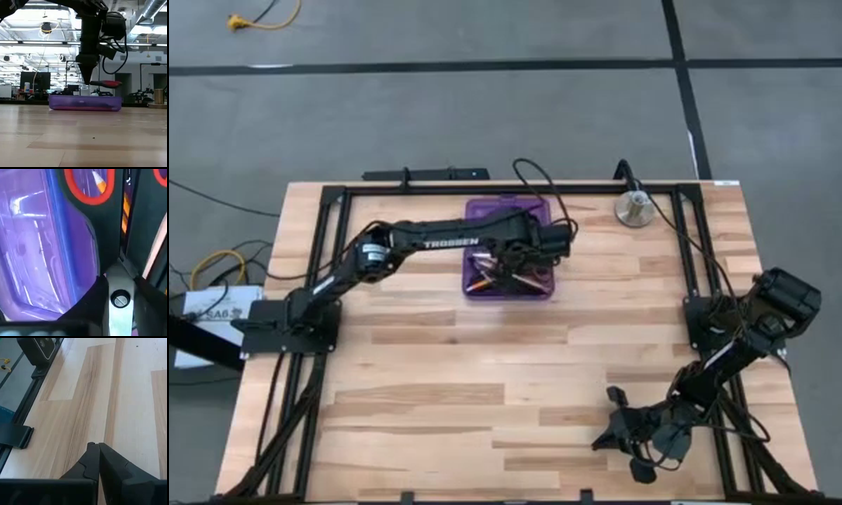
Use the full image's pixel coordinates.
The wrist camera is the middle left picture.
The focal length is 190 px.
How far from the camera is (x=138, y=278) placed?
99mm

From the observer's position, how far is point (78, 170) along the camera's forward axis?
16.7 cm

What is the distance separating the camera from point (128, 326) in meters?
0.104

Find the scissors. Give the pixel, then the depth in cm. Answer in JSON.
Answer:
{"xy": [118, 222], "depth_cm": 9.3}

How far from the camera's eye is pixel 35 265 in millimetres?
243

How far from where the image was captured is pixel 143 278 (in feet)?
0.325

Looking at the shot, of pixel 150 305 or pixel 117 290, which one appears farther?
pixel 117 290

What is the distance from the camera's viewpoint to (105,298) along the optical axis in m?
0.079

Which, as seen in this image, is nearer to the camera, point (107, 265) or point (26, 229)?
point (107, 265)

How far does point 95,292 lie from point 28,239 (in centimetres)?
16.8

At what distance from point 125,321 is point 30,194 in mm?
162

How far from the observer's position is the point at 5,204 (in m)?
0.225

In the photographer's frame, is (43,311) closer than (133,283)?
No

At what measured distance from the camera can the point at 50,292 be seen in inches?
9.92

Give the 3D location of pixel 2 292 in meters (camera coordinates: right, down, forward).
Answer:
(-0.119, 0.060, 0.295)

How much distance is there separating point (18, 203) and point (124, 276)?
164 millimetres

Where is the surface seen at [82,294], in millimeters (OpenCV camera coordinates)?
(0, 51, 228)

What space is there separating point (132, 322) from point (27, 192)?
0.168m
